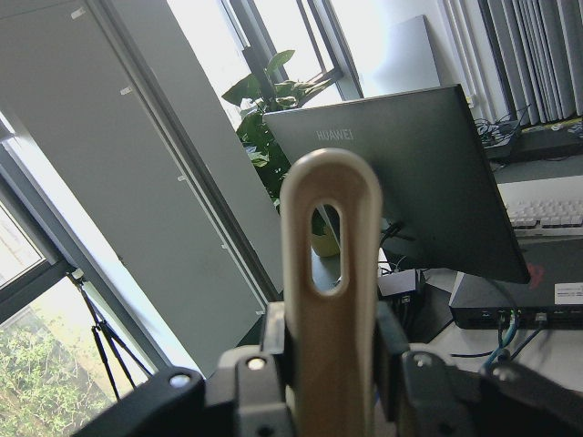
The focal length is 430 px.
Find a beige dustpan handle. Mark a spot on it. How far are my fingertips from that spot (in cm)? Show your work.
Where the fingertips would meet: at (329, 320), depth ≈ 15.9 cm
Beige dustpan handle: at (331, 325), depth ≈ 13.7 cm
Forward = object depth - fingertip depth = 13.7 - 15.9 = -2.2 cm
Right of the fingertips ≈ -0.1 cm
Down from the fingertips ≈ -0.4 cm
Distance = √(forward² + right² + down²) = √((-2.2)² + (-0.1)² + (-0.4)²) = 2.2 cm
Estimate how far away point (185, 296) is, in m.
1.920
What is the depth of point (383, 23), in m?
2.833
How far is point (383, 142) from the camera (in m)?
0.627
